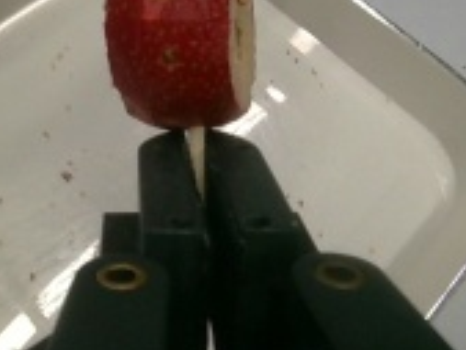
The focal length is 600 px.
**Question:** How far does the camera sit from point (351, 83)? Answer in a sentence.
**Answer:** In this image, the depth of point (351, 83) is roughly 19 centimetres.

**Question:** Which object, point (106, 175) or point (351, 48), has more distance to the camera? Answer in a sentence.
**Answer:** Given point (106, 175) and point (351, 48), the farther one from the lens is point (351, 48).

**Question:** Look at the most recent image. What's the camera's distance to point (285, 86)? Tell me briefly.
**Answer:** Point (285, 86) is at a depth of 19 centimetres.

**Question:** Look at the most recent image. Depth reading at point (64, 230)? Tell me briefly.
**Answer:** Point (64, 230) has a depth from the camera of 15 centimetres.

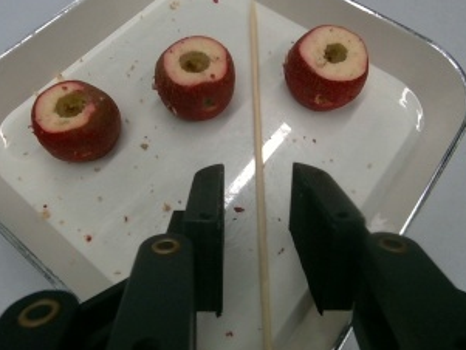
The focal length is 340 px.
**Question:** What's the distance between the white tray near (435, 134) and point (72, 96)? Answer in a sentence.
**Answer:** Measured point to point, the white tray near (435, 134) and point (72, 96) are 13 centimetres apart.

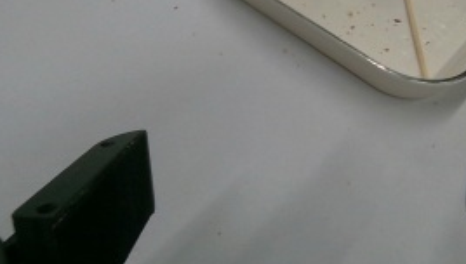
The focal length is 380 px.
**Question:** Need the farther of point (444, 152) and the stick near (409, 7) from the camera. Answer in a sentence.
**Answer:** Seen from the camera, of point (444, 152) and the stick near (409, 7) the further one is the stick near (409, 7).

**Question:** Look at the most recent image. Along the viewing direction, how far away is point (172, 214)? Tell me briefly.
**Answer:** The camera is separated from point (172, 214) by 13 centimetres.

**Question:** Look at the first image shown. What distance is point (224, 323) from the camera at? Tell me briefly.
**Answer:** Point (224, 323) appears at a camera distance of 8 centimetres.

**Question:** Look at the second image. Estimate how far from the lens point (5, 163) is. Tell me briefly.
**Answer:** The z-distance from the camera to point (5, 163) is 12 centimetres.

